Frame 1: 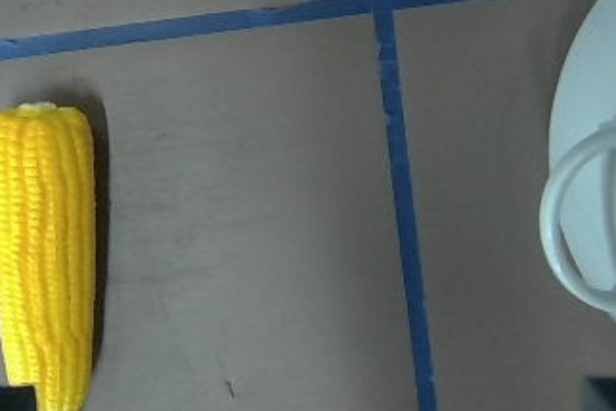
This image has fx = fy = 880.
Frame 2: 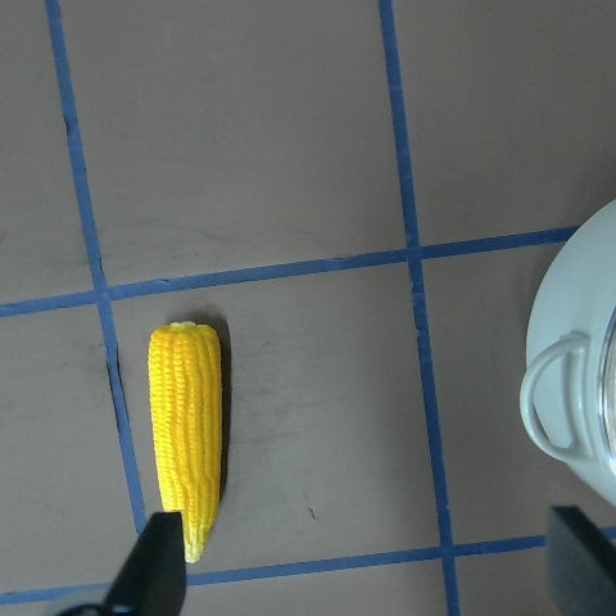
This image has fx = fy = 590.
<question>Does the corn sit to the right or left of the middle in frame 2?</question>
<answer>left</answer>
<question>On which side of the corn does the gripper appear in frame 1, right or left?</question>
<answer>right</answer>
